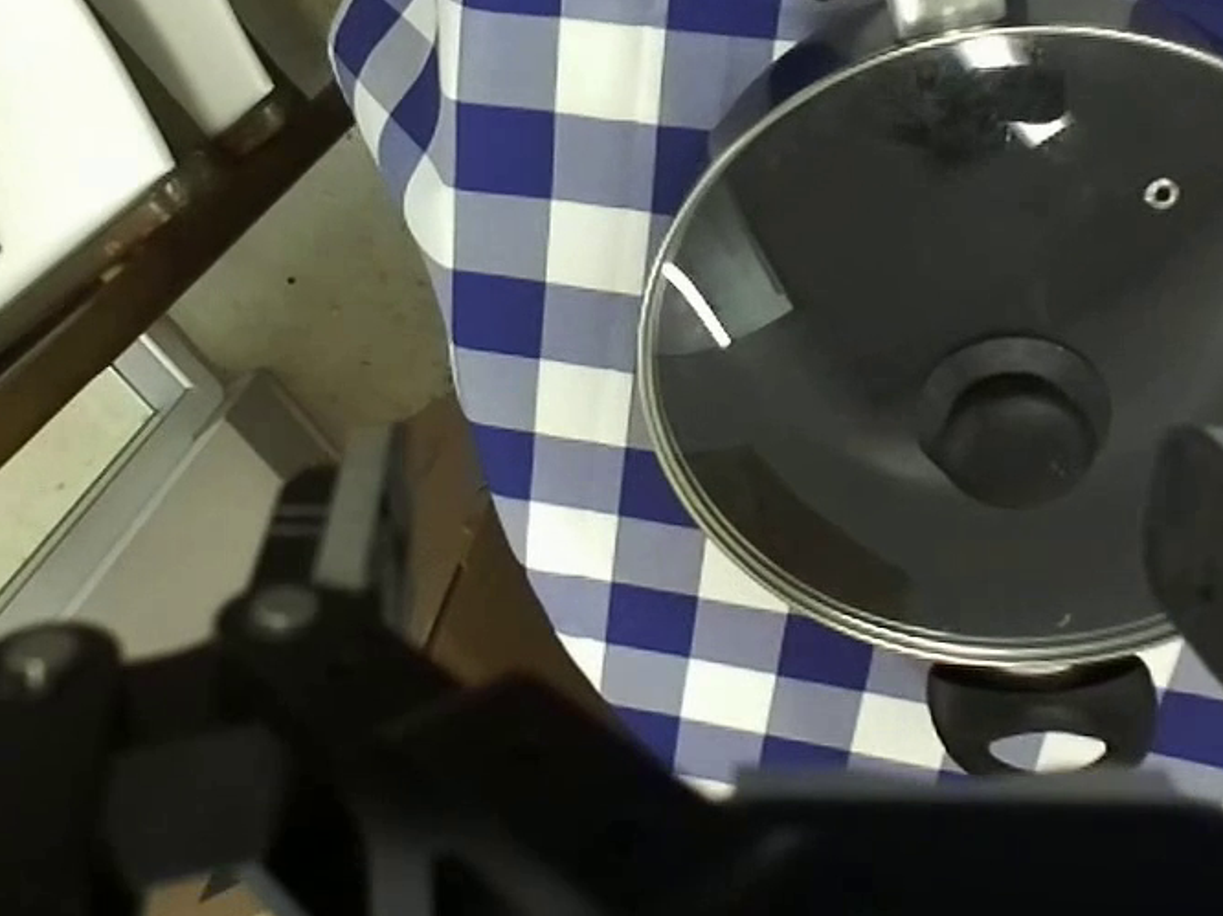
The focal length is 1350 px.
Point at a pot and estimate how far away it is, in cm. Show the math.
Location: (1038, 248)
Opposite edges: (746, 570), (1217, 51)
Apparent size = sqrt((1217 - 746)^2 + (570 - 51)^2) = 701 px
Real size ≈ 24.2 cm
Distance = focal length * real size / apparent size = 1350 * 24.2 / 701 = 46.6 cm
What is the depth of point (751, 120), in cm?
44.9
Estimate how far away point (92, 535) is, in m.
1.423
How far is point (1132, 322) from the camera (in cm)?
43.5
